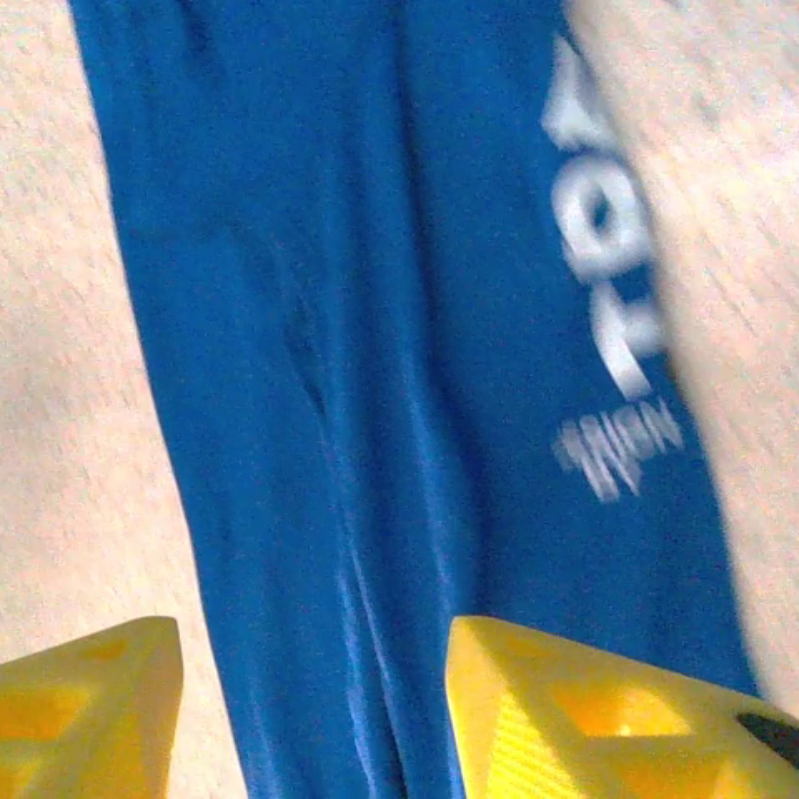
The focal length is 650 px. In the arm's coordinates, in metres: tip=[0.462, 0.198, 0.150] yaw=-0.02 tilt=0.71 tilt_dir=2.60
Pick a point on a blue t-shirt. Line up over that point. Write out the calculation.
Blue t-shirt: at (318, 333)
Where the gripper would land: (576, 470)
Error right in the image ≈ -0.094 m
Error up in the image ≈ 0.041 m
Image right, in the arm's axes = (cos(yaw), sin(yaw)) = (cos(-0.02), sin(-0.02)) = (1.000, -0.020)
Image up, in the arm's axes = (-sin(yaw), cos(yaw)) = (0.020, 1.000)
Move = error right * image right + error up * image up = -0.094 * (1.000, -0.020) + 0.041 * (0.020, 1.000) = (-0.093, 0.043) m
Goal = tip + move = (0.462, 0.198) + (-0.093, 0.043) = (0.369, 0.241) m
Distance to move = sqrt((-0.093)^2 + 0.043^2) = 0.102 m
Lined up before the move (within 0.02 m)? 0.102 >= 0.02, so no
